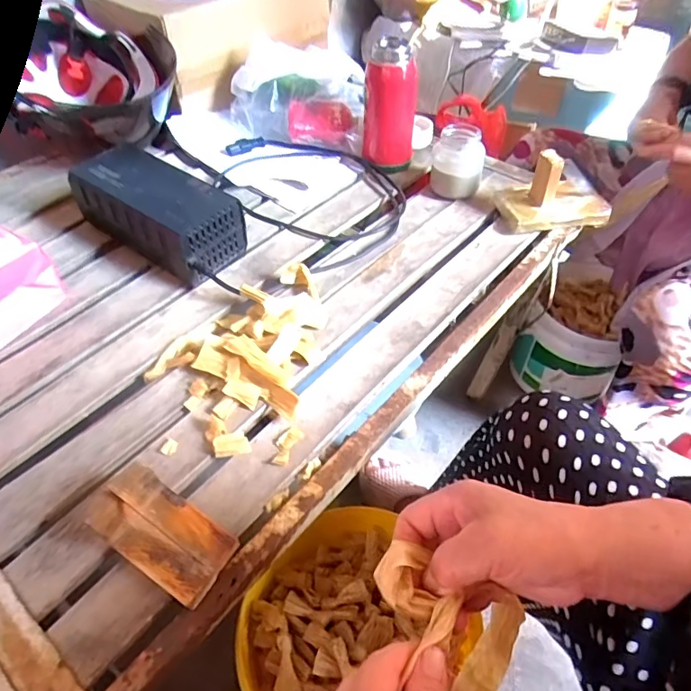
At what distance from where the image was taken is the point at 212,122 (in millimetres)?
868

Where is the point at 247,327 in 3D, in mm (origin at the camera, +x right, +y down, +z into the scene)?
(-114, -21, 592)

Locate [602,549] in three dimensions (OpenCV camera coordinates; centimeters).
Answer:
(13.7, 10.9, 27.1)

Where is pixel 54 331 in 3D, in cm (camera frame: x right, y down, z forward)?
(-34.8, -1.6, 61.0)

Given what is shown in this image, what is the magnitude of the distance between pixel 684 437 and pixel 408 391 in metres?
0.658

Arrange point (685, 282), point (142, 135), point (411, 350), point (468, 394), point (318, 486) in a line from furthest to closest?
point (468, 394) > point (142, 135) > point (685, 282) > point (411, 350) > point (318, 486)

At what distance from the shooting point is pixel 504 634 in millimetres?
346

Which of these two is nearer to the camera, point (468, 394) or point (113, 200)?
point (113, 200)

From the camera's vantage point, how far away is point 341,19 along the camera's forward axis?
1315 mm

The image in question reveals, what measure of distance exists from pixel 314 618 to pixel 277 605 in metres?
0.053

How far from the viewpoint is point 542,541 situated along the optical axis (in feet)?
0.888

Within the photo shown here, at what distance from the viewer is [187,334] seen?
603 mm

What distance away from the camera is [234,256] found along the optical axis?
0.687 m

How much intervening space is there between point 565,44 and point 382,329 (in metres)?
0.862

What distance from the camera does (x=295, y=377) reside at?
1.805 ft

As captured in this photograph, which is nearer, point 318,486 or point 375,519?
point 318,486

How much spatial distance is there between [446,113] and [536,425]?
0.832 metres

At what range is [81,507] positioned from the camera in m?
0.470

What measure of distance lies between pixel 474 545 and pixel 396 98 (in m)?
0.671

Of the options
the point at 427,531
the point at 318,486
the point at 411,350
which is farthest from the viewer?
the point at 411,350

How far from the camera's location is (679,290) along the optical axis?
66.9 centimetres

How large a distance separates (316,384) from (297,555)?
0.774 ft

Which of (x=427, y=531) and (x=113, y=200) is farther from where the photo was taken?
(x=113, y=200)
